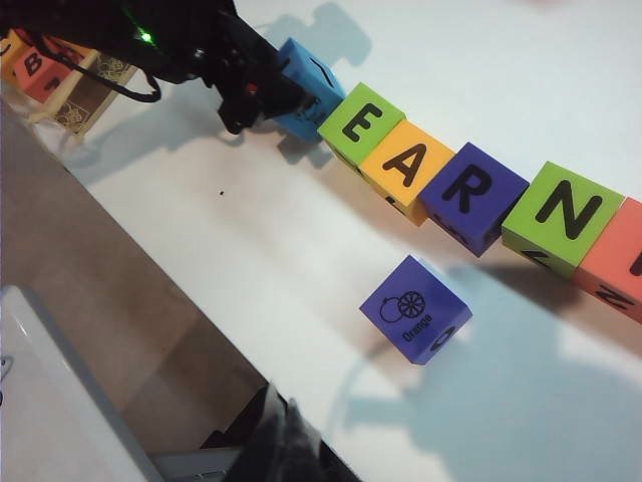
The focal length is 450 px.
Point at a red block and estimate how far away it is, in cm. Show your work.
Position in the image: (41, 74)
Edge pixels: (17, 61), (56, 86)
Span in the image = sqrt((56 - 17)^2 + (86 - 61)^2) = 46 px
Physical span: about 5.6 cm
Depth = focal length * physical span / span in the image = 450 * 5.6 / 46 = 54.8 cm
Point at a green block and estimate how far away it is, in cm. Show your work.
Position in the image: (563, 213)
Edge pixels: (530, 259), (586, 179)
Span in the image = sqrt((586 - 530)^2 + (259 - 179)^2) = 98 px
Physical span: about 6.4 cm
Depth = focal length * physical span / span in the image = 450 * 6.4 / 98 = 29.4 cm
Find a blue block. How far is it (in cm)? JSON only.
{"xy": [304, 67], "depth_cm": 33.3}
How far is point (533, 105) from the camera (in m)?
0.367
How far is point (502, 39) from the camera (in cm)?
39.1
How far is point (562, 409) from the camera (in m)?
0.307
